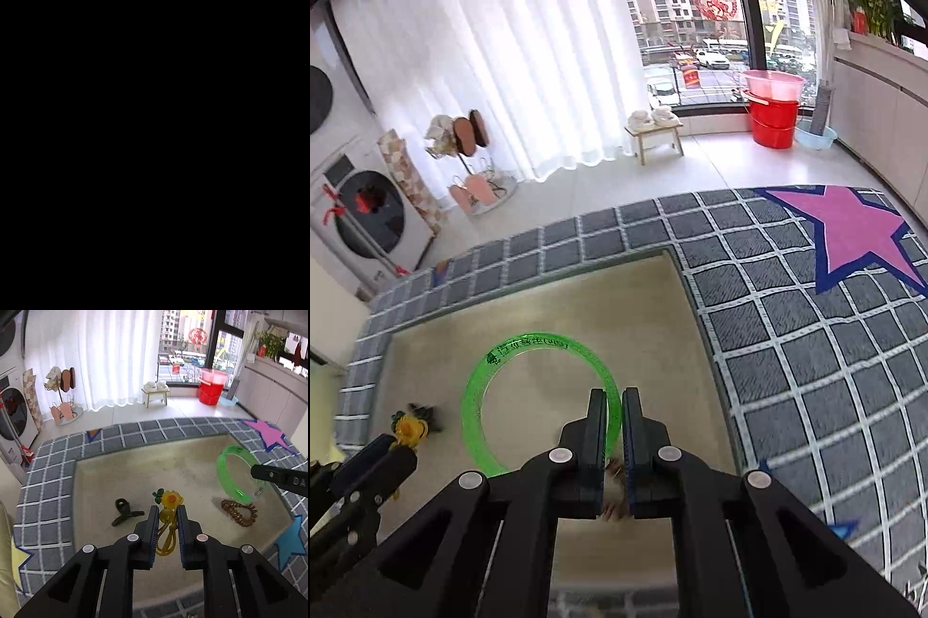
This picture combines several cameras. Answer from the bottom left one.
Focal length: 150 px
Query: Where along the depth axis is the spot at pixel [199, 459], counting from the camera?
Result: Close to 0.250 meters.
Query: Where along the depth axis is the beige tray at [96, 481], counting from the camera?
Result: Close to 0.217 meters.
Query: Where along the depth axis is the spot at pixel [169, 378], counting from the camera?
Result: Close to 1.679 meters.
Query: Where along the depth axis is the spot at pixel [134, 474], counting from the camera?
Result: Close to 0.226 meters.
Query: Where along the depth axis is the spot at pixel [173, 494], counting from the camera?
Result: Close to 0.130 meters.
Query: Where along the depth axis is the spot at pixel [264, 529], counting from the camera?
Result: Close to 0.155 meters.
